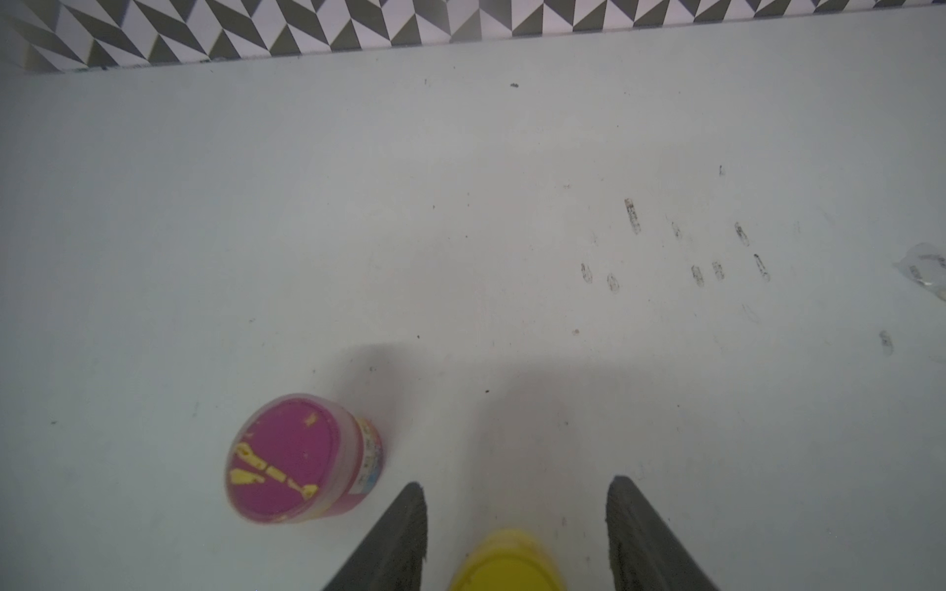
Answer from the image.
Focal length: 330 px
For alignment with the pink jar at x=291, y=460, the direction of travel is left.
